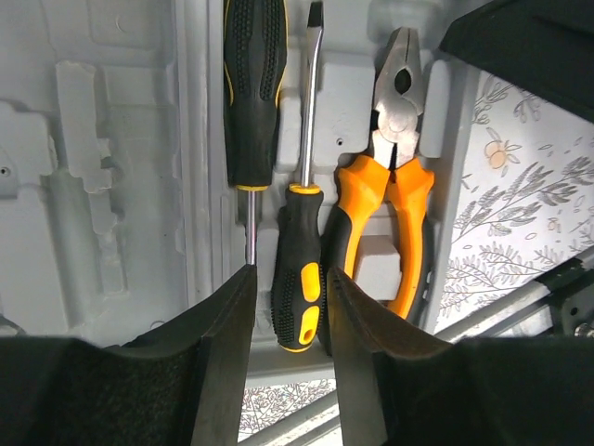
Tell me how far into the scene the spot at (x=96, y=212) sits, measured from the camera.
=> 152mm.
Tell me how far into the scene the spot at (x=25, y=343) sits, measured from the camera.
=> 34mm.
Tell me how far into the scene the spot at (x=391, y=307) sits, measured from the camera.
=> 196mm.
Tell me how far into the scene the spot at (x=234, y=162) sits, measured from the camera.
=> 152mm.
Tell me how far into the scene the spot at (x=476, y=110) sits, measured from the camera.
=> 194mm.
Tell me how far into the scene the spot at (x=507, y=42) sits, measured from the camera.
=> 138mm.
